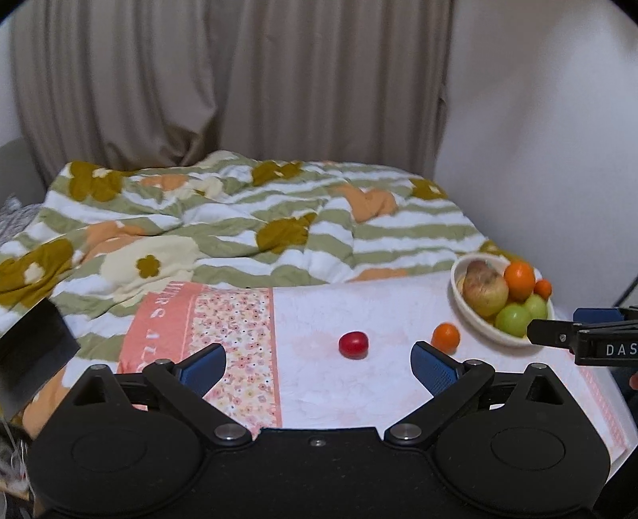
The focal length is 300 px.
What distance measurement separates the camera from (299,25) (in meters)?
0.946

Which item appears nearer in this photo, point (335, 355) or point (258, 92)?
point (335, 355)

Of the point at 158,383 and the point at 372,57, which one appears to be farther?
the point at 372,57

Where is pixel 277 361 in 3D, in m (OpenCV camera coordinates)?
(-0.047, 0.095, 0.332)

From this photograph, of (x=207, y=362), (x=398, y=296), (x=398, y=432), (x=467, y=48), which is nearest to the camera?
(x=398, y=432)

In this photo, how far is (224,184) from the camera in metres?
1.031

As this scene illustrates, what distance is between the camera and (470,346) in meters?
0.362

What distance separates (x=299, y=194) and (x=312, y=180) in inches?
5.44

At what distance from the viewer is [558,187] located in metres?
0.696

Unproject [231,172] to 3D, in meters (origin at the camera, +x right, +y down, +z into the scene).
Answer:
(-0.342, -0.415, 1.088)

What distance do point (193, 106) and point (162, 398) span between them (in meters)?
1.289

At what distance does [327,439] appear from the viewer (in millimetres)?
60

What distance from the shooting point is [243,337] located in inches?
13.89

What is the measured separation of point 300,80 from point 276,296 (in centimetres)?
118.2

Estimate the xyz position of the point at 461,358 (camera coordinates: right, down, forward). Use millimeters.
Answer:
(188, 105, 348)

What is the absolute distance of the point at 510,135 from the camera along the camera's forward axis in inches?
33.50

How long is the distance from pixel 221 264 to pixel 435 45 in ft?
4.515

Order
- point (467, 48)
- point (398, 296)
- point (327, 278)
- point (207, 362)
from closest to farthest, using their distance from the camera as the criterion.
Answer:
1. point (207, 362)
2. point (398, 296)
3. point (327, 278)
4. point (467, 48)

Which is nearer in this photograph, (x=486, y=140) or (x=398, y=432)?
(x=398, y=432)

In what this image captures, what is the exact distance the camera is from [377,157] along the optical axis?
1488 mm

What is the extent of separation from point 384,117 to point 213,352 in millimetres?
1533

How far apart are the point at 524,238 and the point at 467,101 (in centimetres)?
65.6

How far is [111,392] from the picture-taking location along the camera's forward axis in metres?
0.069
